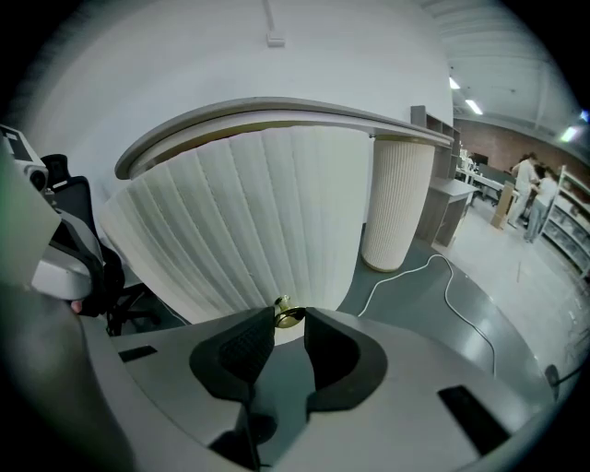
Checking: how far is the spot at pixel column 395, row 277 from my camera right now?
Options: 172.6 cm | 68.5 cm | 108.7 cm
68.5 cm
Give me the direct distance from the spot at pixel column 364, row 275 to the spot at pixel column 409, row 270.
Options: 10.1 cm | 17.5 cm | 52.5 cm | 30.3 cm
30.3 cm
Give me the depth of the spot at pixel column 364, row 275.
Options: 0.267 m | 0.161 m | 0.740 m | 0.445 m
0.740 m
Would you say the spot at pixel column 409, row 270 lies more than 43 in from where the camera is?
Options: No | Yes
No
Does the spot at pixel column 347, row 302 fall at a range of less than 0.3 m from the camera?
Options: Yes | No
No
